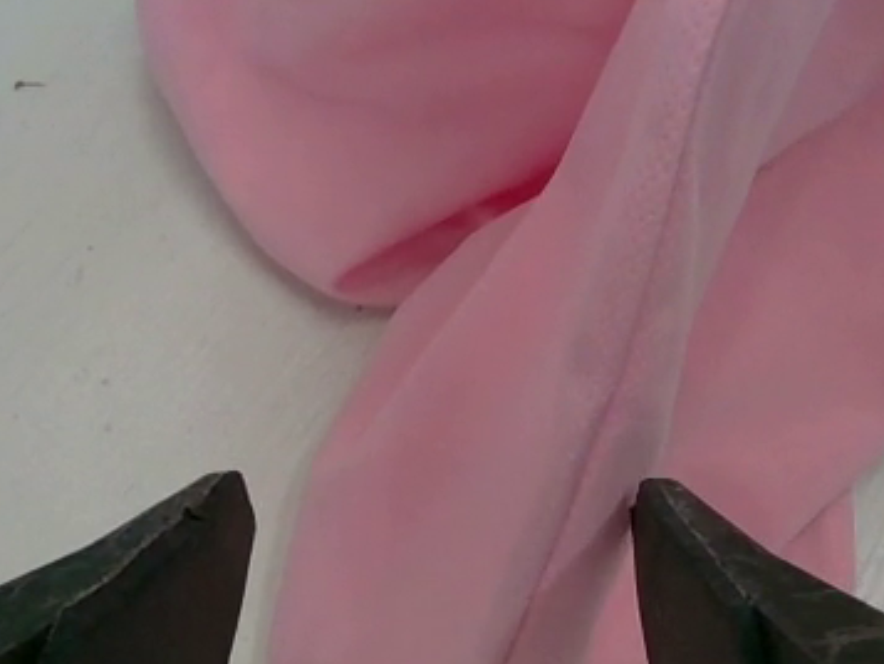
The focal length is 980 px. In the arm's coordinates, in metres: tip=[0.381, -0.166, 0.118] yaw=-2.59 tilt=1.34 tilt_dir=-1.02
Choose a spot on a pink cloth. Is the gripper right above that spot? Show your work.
Pink cloth: pixel (702, 102)
Spot straight below the gripper: (444, 642)
Offset right in the image ≈ 0.032 m
Offset up in the image ≈ 0.033 m
Image right, in the arm's axes = (cos(yaw), sin(yaw)) = (cos(-2.59), sin(-2.59)) = (-0.852, -0.524)
Image up, in the arm's axes = (-sin(yaw), cos(yaw)) = (0.524, -0.852)
Move = offset right × image right + offset up × image up = 0.032 × (-0.852, -0.524) + 0.033 × (0.524, -0.852) = (-0.010, -0.045) m
New position = tip + move = (0.381, -0.166) + (-0.010, -0.045) = (0.371, -0.211) m
Length of the move = √((-0.010)² + (-0.045)²) = 0.046 m
Lined up (within 0.02 m)? 0.046 ≥ 0.02, so no
